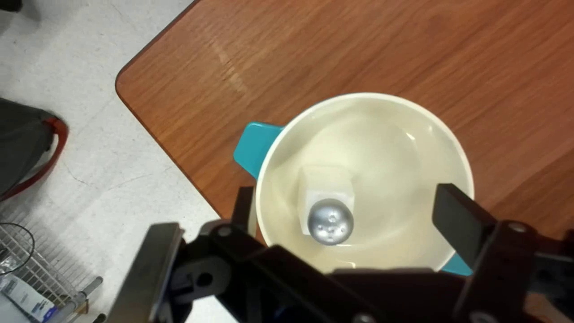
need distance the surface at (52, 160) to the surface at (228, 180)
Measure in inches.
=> 40.1in
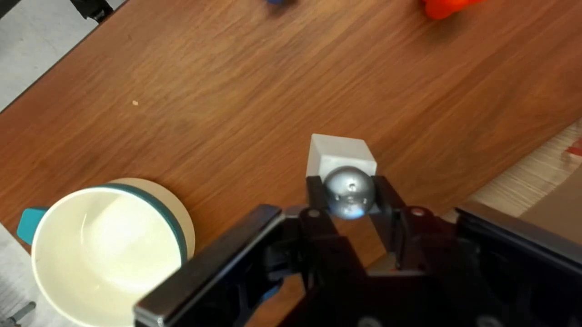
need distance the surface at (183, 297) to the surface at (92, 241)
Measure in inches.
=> 12.4in
